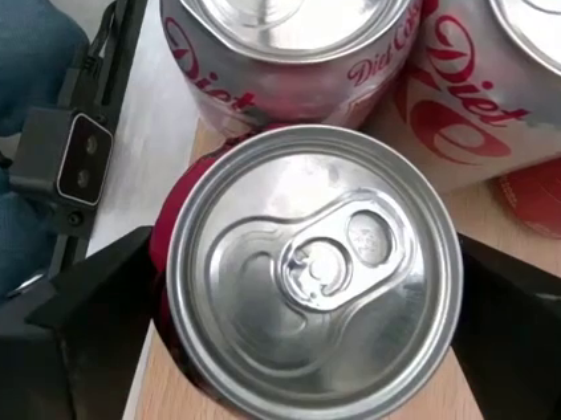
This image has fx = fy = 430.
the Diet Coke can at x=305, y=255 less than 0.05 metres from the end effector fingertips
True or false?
true
